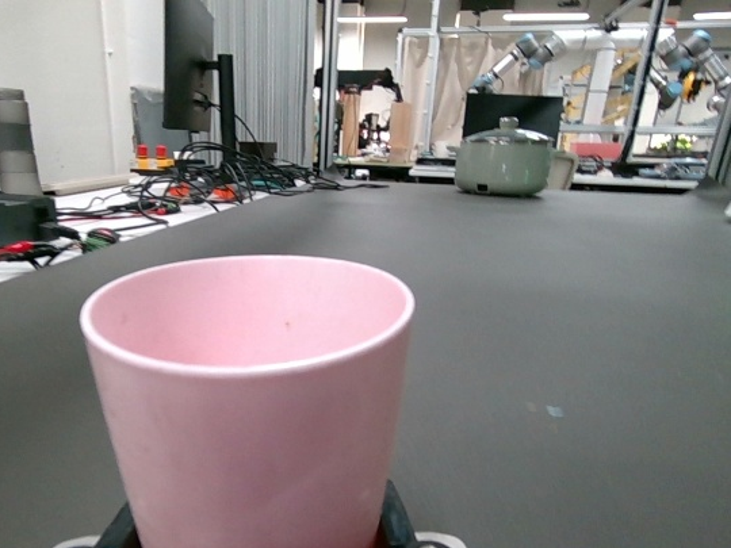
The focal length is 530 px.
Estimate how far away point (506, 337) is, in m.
0.36
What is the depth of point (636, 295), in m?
0.47
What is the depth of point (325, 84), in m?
1.76
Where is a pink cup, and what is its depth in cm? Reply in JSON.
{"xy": [248, 372], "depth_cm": 8.1}
